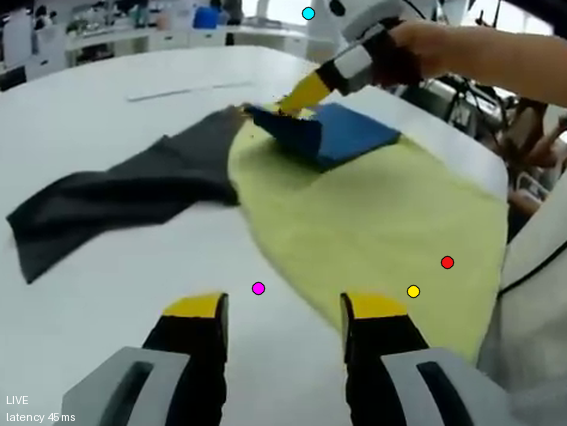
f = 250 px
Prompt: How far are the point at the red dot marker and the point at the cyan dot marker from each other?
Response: ~205.1 in

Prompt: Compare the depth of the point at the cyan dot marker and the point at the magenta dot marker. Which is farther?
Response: The more distant is the point at the cyan dot marker.

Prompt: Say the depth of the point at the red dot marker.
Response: It's 8.1 in away.

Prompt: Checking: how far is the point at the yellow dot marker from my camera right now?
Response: About 7.1 in from the camera.

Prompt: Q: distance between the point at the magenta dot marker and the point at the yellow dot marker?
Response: Looks like 4.8 in.

